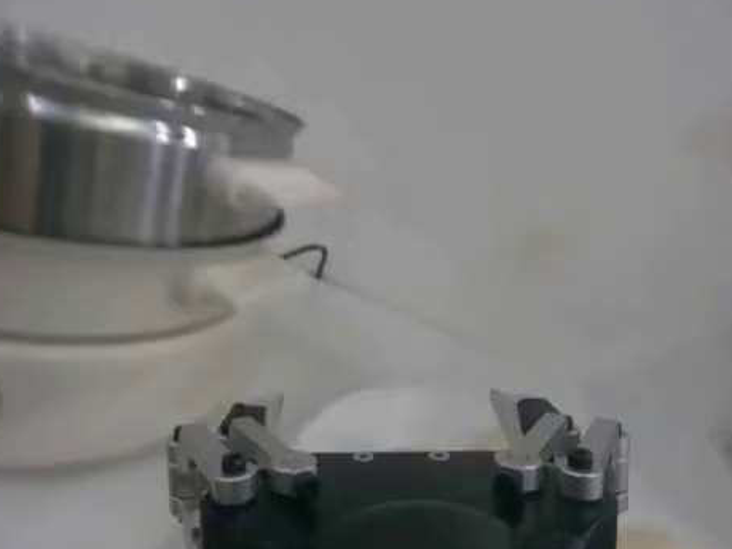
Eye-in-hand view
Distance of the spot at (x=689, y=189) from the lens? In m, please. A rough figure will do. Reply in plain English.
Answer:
It's about 0.54 m away.
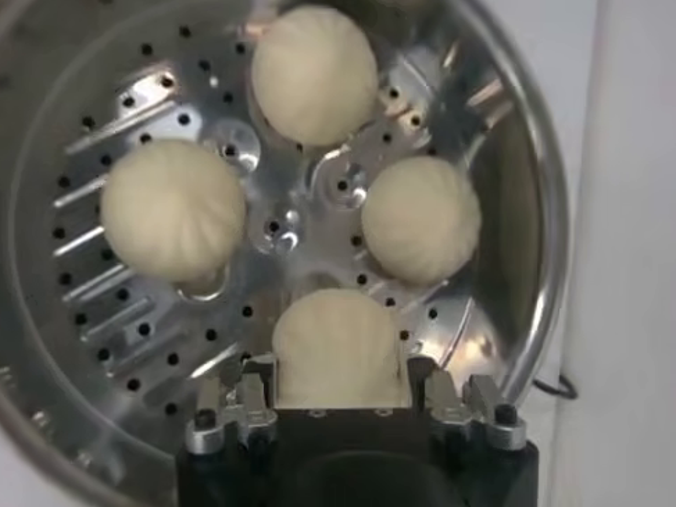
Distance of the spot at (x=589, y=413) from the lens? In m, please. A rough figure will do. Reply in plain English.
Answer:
It's about 0.49 m away.
